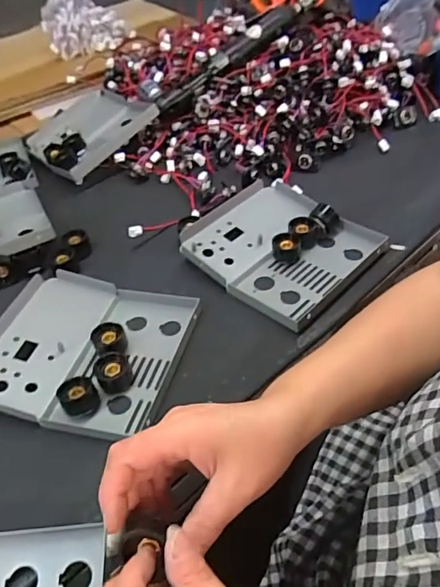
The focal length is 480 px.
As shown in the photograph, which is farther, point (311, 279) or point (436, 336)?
point (311, 279)

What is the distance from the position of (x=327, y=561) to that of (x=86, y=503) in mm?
214

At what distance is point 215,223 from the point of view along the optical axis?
21.30 inches

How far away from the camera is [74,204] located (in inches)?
26.82

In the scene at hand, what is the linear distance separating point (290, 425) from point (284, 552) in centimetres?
19.2

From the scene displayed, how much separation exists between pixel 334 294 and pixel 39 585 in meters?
0.34

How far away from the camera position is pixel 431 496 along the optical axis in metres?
0.24

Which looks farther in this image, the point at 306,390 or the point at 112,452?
the point at 306,390

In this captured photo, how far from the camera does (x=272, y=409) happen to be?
276 mm

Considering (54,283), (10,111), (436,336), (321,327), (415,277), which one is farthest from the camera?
(10,111)

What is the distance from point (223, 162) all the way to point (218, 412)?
1.575ft

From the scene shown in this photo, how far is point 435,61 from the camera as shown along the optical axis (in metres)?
0.77

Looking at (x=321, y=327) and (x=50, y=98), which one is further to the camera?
(x=50, y=98)

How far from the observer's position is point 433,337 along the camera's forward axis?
0.33m

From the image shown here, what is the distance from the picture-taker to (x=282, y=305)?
1.532 feet

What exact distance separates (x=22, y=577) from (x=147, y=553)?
0.13 metres

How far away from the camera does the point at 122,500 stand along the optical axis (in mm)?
242

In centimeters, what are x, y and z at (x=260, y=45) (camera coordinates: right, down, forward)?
(6.3, -36.8, 74.1)

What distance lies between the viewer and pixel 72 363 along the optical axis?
44.0 cm

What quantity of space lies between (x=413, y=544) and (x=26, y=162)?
691 mm

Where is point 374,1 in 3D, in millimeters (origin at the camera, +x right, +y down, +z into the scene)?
(366, -680, 1154)

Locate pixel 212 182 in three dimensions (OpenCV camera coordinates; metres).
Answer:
(-0.008, -0.137, 0.613)

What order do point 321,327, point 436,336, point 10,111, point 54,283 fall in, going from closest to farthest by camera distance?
point 436,336, point 321,327, point 54,283, point 10,111
